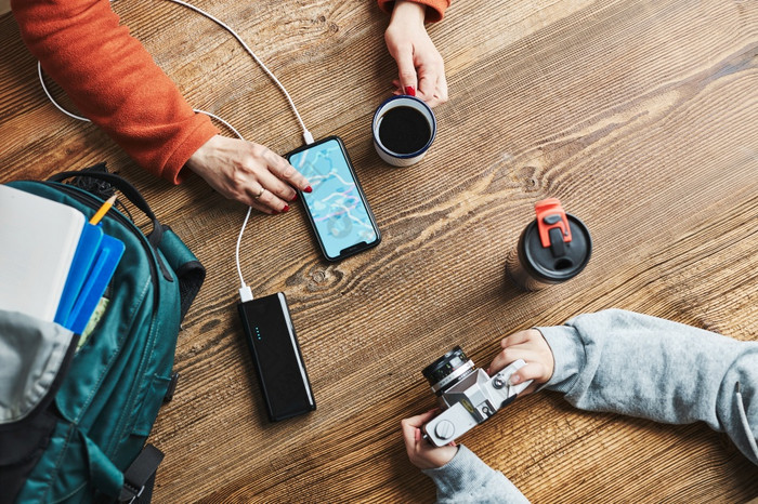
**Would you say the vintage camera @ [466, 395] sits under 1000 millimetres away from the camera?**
yes

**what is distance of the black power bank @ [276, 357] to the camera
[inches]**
approx. 28.7 inches

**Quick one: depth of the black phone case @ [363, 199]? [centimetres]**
approx. 75.1 centimetres

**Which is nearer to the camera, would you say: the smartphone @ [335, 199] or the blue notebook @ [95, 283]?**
the blue notebook

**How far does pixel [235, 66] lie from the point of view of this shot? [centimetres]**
approx. 78.2 centimetres

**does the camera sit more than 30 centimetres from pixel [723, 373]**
yes

